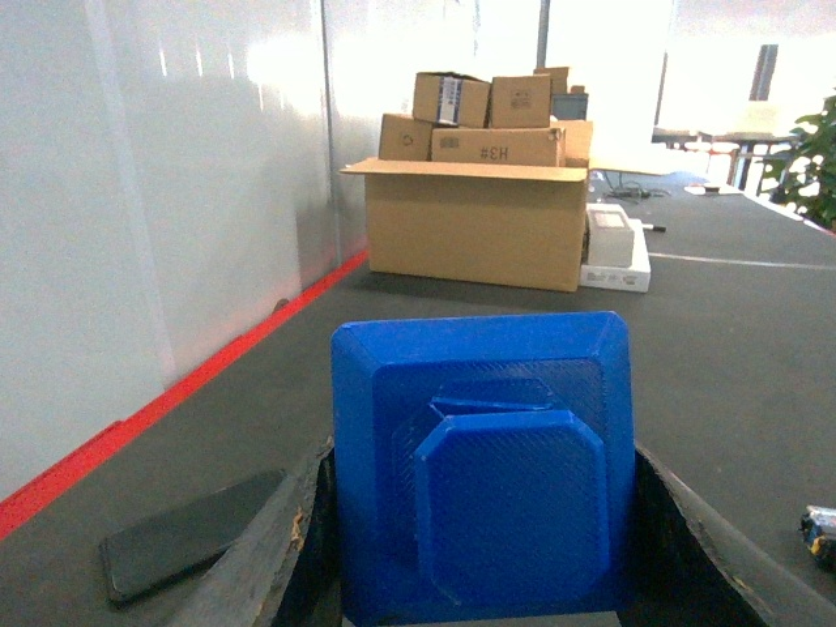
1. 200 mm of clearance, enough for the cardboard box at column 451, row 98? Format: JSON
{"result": true}
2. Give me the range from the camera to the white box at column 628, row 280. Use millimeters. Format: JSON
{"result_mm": 1112}
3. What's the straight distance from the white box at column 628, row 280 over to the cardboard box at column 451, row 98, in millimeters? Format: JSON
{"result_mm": 532}
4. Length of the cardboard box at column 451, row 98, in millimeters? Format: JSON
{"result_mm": 154}
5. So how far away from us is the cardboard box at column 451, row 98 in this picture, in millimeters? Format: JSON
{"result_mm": 1098}
